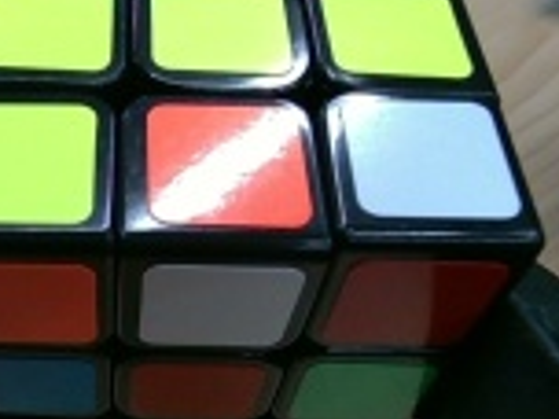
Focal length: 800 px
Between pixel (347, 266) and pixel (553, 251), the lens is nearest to pixel (347, 266).
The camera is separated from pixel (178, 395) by 91 millimetres.
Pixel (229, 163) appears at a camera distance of 78 millimetres.
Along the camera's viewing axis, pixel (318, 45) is 89 millimetres out.
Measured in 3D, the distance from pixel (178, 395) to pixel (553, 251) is 182 millimetres.
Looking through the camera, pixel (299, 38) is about 89 millimetres away.
